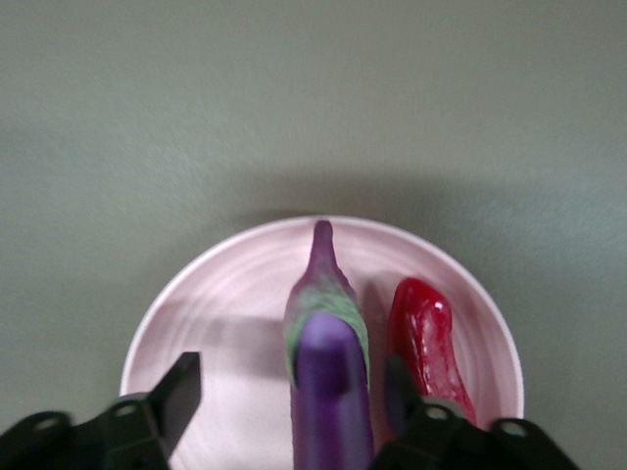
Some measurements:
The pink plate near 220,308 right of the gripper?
no
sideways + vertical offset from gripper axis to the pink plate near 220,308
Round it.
left by 4 centimeters, up by 2 centimeters
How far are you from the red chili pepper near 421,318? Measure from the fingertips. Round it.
about 7 centimeters
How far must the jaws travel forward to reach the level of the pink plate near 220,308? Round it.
about 4 centimeters
